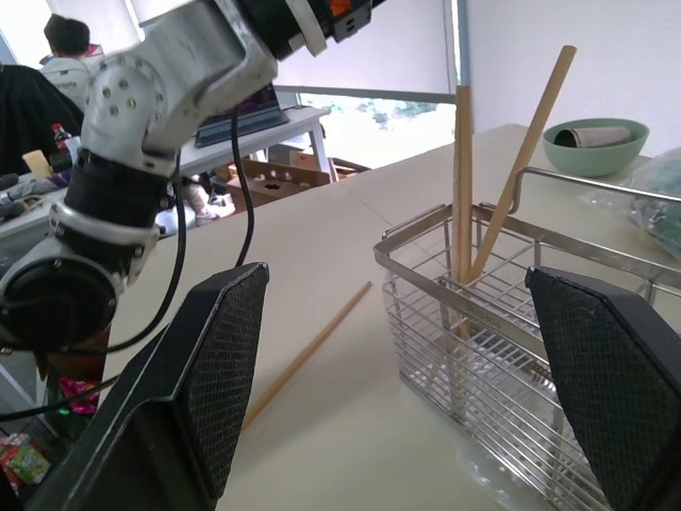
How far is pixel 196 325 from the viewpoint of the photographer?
6.7 centimetres

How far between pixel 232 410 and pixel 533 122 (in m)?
0.257

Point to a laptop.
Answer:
(249, 113)

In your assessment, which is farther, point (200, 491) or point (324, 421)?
point (324, 421)

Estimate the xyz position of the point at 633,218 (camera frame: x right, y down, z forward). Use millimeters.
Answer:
(332, -41, 461)

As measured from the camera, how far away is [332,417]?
1.136 ft

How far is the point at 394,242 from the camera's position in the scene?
288mm

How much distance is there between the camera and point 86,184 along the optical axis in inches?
10.02

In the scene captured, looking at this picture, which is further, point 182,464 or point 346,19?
point 346,19

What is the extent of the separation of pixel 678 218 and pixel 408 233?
324mm

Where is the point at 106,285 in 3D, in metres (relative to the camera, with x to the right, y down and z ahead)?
(-0.143, 0.019, 0.263)

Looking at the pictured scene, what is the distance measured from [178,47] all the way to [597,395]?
24.6 centimetres

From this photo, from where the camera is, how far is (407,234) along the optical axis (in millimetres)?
292

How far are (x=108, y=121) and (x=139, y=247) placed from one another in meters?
0.083

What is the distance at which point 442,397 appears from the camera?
0.332 meters

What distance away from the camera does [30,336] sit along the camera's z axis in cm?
25.0

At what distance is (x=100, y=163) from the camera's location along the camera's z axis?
250mm

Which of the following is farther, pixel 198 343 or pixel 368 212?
pixel 368 212
